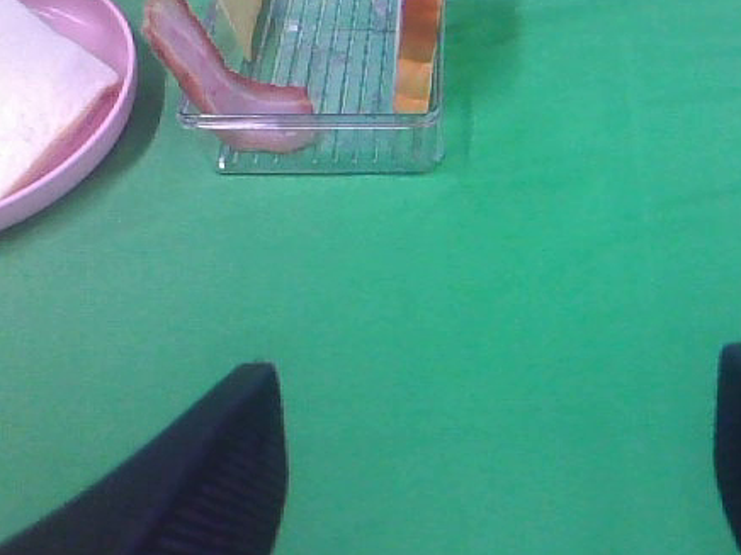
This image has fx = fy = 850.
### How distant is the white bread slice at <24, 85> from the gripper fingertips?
17.3 inches away.

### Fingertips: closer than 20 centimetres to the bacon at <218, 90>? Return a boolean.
false

